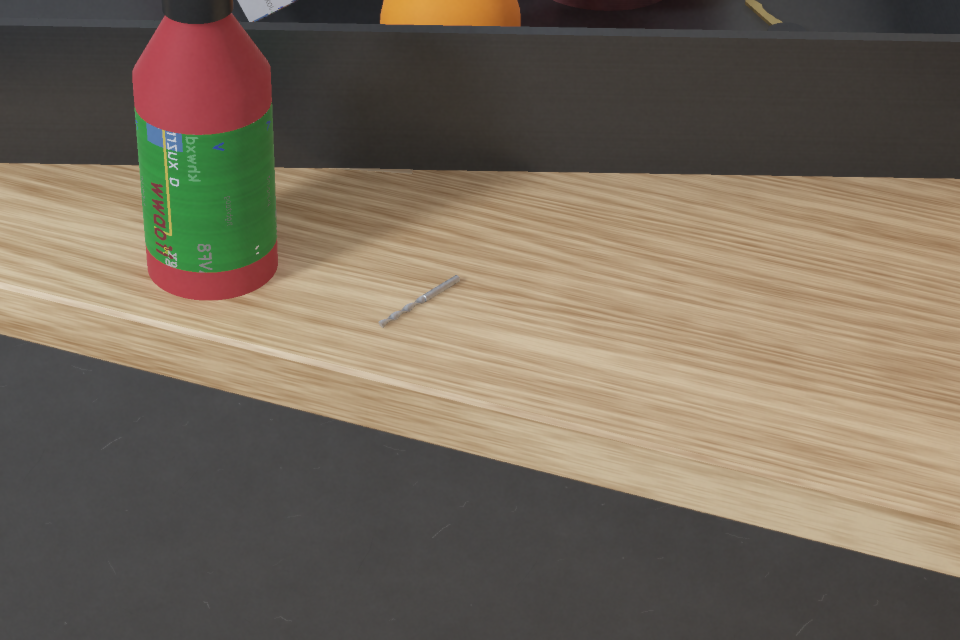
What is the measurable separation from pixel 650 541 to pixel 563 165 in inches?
32.46

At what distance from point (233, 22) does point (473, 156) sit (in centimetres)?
17.9

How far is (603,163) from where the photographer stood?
42.06 inches

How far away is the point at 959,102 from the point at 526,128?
8.19 inches

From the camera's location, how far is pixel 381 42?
103.0 cm

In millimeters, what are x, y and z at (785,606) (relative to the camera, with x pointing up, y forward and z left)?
(-233, 1781, -249)

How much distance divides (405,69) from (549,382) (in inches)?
7.61

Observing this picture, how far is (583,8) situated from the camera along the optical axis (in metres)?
1.21

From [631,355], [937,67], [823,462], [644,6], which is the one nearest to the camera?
[823,462]

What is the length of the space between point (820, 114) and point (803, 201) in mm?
43

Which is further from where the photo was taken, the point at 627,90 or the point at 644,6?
the point at 644,6

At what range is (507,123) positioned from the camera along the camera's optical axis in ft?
3.46

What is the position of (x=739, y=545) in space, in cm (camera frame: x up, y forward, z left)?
(-19.0, 184.2, -21.8)

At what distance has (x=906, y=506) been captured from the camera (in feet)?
2.84

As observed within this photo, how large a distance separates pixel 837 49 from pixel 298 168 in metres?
0.27

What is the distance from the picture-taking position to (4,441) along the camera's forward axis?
6.355 feet

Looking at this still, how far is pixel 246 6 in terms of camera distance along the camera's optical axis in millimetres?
1124

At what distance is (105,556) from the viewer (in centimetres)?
181.4

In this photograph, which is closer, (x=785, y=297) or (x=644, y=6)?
(x=785, y=297)

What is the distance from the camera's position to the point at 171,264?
3.174 feet

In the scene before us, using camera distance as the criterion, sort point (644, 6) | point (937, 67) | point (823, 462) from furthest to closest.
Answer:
point (644, 6) > point (937, 67) > point (823, 462)

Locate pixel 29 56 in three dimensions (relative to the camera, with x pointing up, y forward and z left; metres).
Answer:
(0.125, 1.034, 0.213)
